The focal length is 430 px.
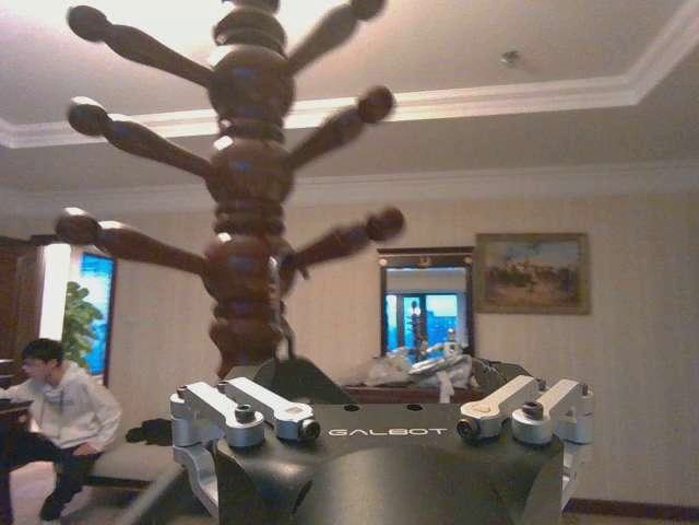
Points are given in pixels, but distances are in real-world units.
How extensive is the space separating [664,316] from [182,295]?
381.0cm

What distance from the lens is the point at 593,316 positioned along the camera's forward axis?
3.182m

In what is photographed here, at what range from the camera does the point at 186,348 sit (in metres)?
3.677

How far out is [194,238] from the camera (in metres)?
3.797

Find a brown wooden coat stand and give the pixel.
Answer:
[246,219]

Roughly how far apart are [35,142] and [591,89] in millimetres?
3599

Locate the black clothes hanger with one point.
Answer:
[296, 377]

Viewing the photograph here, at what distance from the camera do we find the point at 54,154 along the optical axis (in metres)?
3.175

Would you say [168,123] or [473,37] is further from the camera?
[168,123]

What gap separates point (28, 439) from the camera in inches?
108.96

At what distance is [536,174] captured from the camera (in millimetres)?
3385

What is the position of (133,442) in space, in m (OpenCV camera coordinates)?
(-1.658, 1.333, 3.284)

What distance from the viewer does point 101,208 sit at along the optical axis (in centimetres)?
399.0

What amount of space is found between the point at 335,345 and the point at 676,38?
275.2 cm

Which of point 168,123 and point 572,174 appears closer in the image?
point 168,123

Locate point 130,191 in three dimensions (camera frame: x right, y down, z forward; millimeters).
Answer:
(-2028, -711, 3962)

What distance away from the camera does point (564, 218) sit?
3309 millimetres

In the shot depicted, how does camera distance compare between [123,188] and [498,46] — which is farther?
[123,188]

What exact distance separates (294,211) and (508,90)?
1.912 m
